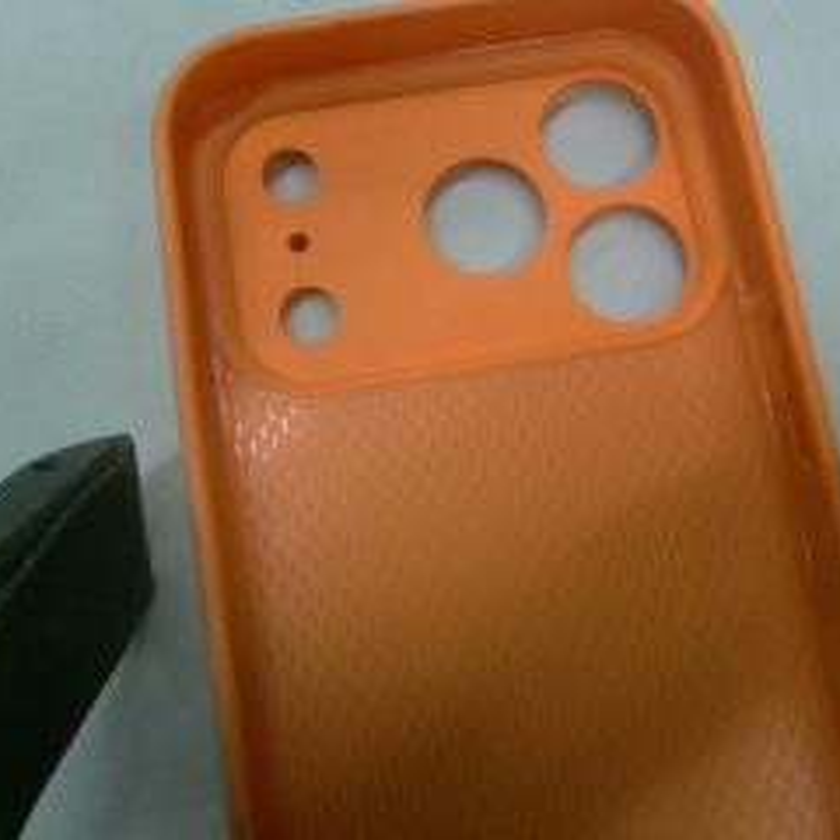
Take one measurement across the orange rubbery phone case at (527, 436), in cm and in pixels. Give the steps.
Physical span ~ 6.8 cm
Edges: (191, 479), (819, 400)
Apparent span = sqrt((819 - 191)**2 + (479 - 400)**2) = 633 px
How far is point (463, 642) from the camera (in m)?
0.094
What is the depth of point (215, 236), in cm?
10.2
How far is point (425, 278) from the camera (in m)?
0.104
